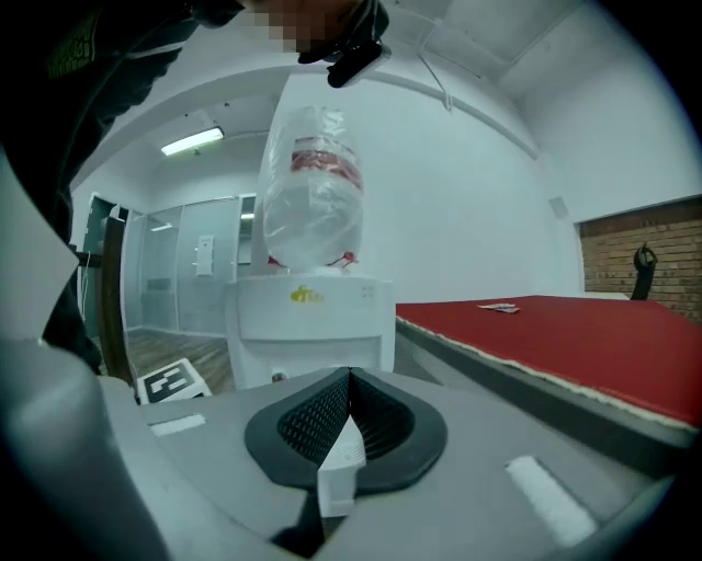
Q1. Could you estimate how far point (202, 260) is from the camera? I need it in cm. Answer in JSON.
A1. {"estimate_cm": 211.0}

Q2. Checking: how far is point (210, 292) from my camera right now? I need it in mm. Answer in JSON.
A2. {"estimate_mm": 2156}

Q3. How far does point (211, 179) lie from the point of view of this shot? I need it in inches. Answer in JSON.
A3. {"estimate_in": 79.8}

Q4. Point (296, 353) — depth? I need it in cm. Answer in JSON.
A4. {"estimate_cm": 25.4}

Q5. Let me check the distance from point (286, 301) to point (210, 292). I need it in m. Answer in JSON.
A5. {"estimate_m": 2.882}

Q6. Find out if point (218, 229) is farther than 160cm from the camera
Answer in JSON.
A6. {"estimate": true}

